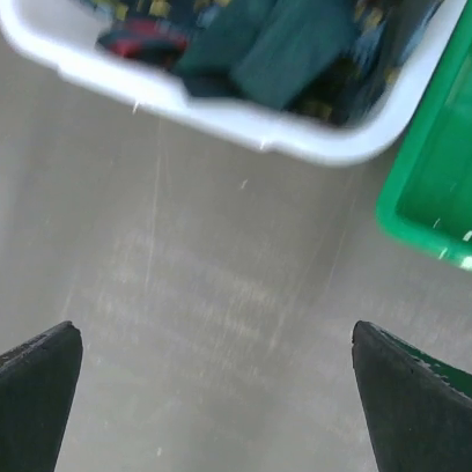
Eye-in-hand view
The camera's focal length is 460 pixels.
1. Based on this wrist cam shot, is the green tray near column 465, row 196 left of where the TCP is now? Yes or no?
No.
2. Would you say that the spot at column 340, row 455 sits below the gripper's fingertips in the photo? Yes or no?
Yes.
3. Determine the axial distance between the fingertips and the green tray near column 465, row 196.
Around 0.158 m.
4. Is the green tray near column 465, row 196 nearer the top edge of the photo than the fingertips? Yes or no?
Yes.
